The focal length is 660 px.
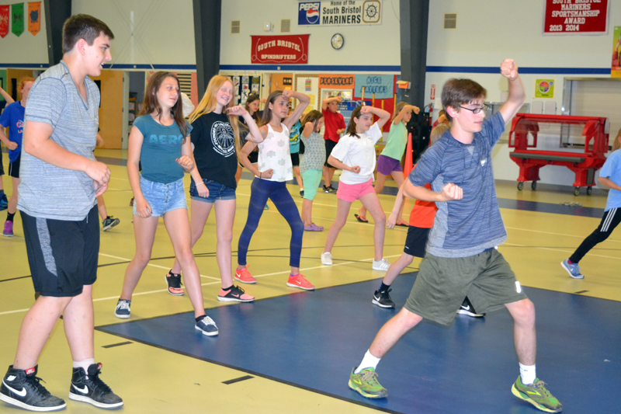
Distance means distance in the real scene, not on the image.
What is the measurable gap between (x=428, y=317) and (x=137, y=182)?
2.16 metres

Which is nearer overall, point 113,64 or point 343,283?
point 343,283

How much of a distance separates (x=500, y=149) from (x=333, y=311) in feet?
46.8

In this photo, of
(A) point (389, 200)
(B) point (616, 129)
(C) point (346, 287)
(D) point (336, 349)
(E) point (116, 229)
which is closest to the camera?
(D) point (336, 349)

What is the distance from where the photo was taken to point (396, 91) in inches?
769

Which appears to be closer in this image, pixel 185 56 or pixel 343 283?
pixel 343 283

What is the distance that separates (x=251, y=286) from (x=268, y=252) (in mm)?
1736

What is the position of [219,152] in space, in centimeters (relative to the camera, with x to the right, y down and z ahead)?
(-77, -46, 555)

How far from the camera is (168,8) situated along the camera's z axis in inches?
930

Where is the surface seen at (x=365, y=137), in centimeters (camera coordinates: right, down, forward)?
(62, -80, 752)

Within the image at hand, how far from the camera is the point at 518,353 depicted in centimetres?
380

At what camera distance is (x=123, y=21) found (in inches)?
976

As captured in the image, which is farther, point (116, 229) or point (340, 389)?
point (116, 229)

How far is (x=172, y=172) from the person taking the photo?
4805mm

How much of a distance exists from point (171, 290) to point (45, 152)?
3117 mm

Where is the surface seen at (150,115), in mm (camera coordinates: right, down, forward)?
(-1163, -665, 4789)

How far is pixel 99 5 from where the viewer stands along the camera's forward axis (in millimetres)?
25312

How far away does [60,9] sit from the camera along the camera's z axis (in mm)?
24688

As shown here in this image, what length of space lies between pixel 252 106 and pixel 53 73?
8.23 metres

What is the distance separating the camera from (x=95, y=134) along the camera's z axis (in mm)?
3426

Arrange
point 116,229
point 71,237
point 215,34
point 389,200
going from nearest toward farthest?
point 71,237 → point 116,229 → point 389,200 → point 215,34

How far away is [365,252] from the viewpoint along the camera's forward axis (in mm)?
8469

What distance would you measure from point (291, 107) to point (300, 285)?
54.5 feet
